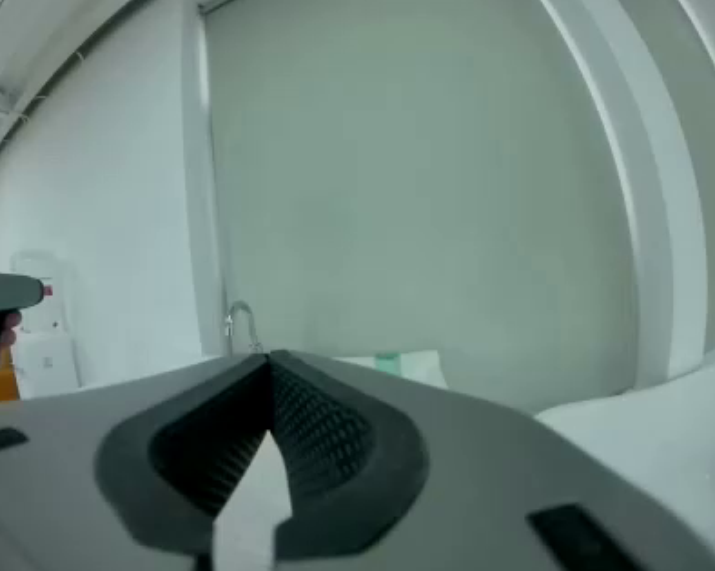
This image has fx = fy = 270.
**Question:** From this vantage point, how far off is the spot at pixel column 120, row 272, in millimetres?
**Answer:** 919 millimetres

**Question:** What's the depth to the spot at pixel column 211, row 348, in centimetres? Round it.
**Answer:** 95 centimetres

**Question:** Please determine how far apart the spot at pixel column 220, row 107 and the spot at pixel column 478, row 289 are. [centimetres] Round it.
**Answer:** 125 centimetres

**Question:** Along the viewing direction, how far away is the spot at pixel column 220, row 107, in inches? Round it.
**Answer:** 37 inches

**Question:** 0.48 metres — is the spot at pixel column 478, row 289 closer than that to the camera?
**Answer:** no

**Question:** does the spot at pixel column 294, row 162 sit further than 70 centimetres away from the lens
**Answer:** yes

